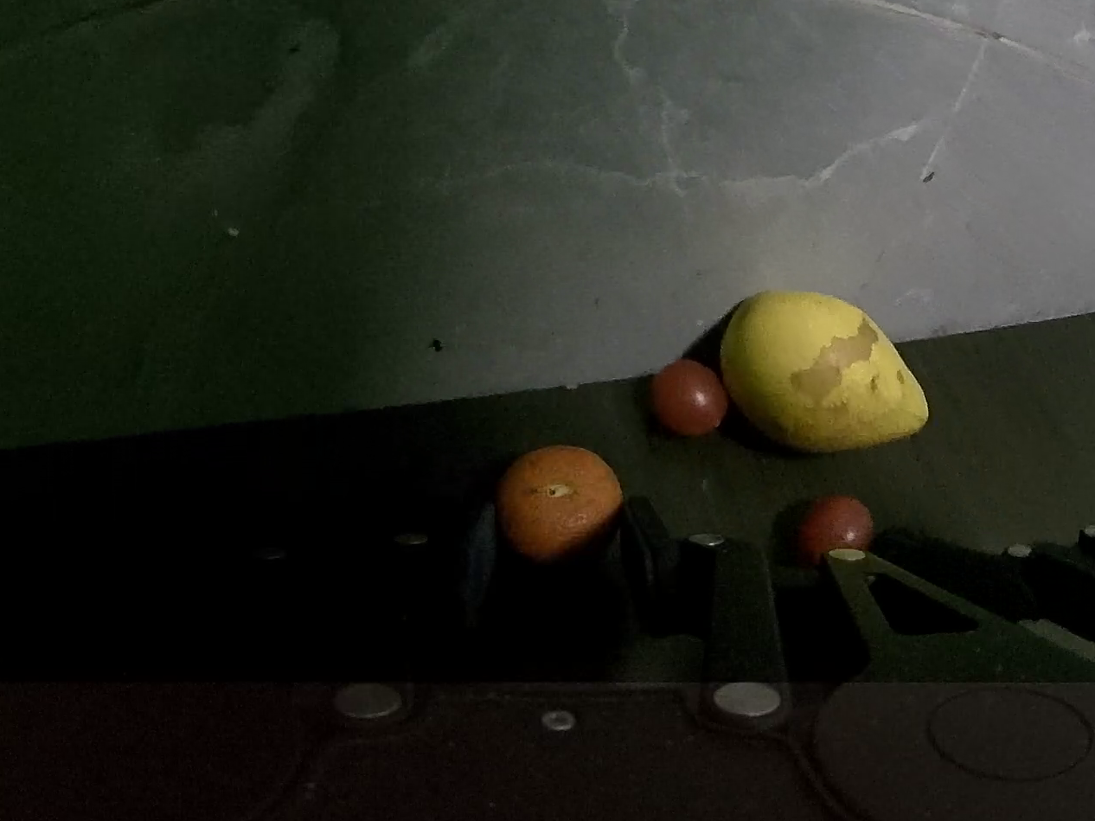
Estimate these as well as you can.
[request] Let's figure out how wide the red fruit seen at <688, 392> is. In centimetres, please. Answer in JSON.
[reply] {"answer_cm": 2.3}
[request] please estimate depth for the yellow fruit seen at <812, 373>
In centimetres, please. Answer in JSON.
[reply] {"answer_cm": 17.4}
